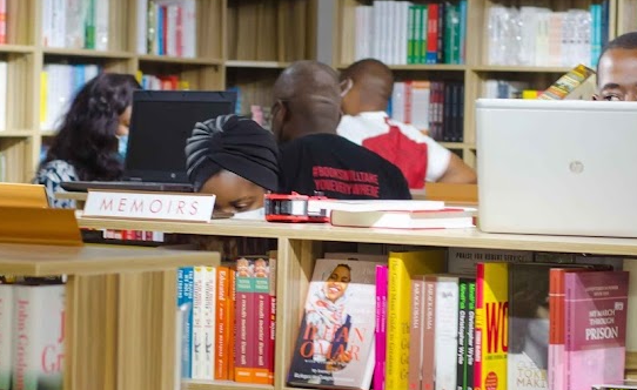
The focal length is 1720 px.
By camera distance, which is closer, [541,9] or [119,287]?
[119,287]

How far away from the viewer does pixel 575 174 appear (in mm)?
3491

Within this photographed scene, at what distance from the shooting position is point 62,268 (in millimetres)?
2554

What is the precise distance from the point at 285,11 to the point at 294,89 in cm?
346

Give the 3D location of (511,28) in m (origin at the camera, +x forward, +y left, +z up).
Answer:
(7.74, -0.87, 0.75)

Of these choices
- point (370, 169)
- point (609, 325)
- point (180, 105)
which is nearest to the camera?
point (609, 325)

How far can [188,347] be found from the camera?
397 centimetres

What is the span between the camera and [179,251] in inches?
112

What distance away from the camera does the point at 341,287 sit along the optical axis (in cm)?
380

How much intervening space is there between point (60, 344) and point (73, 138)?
372 cm

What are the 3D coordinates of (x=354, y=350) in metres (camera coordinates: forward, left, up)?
(3.76, -0.08, -0.34)

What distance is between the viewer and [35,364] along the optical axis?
8.57ft

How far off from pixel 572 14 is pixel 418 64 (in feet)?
2.48

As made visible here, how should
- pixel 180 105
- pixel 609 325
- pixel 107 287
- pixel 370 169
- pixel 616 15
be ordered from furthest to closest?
pixel 616 15
pixel 180 105
pixel 370 169
pixel 609 325
pixel 107 287

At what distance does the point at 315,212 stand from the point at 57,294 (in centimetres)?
127

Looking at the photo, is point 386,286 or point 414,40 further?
point 414,40

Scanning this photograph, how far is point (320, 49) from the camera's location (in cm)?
868

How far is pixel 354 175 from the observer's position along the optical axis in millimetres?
4612

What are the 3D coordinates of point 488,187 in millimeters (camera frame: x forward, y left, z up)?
(3601, -357, 16)

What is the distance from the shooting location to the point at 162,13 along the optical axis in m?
8.03

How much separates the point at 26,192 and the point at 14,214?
0.75 metres

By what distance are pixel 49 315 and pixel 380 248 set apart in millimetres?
1400

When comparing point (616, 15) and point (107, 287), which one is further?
point (616, 15)
